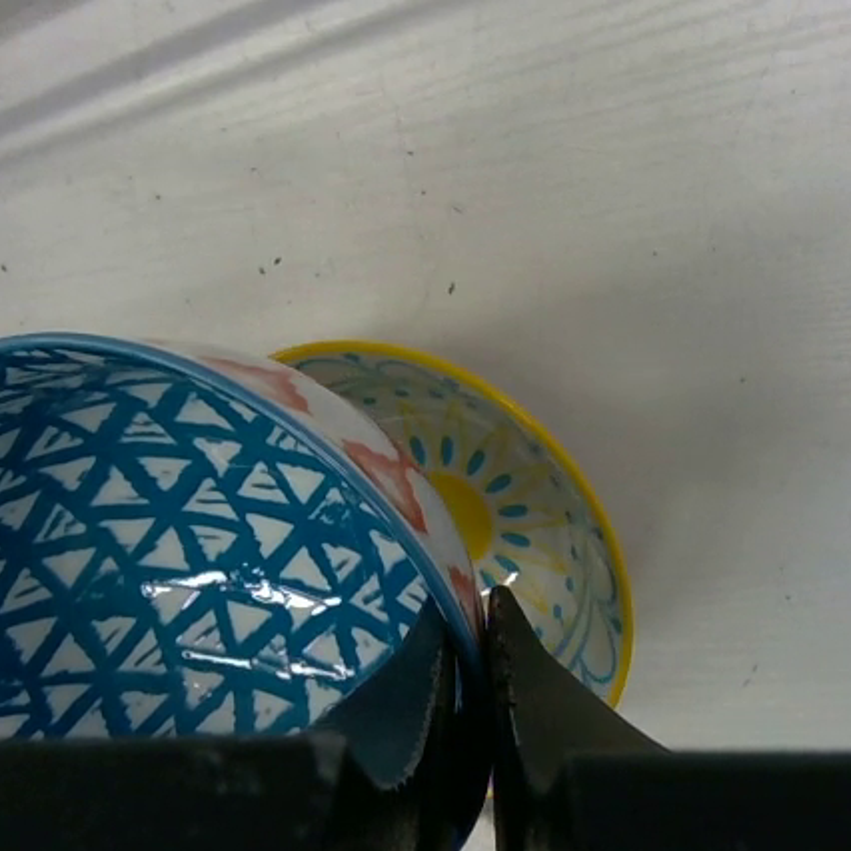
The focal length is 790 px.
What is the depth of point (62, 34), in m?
0.215
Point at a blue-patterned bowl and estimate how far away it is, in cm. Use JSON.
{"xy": [114, 548], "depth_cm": 15.9}
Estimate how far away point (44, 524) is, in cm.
15.1
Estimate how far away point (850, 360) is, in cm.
18.4
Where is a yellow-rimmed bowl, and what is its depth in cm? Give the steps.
Pixel: (532, 520)
Edge pixels: (363, 341), (632, 639)
Size in the image = sqrt((632 - 363)^2 + (639 - 341)^2) = 401 px
Physical size ≈ 11.2 cm
Depth = focal length * physical size / size in the image = 790 * 11.2 / 401 = 22.1 cm
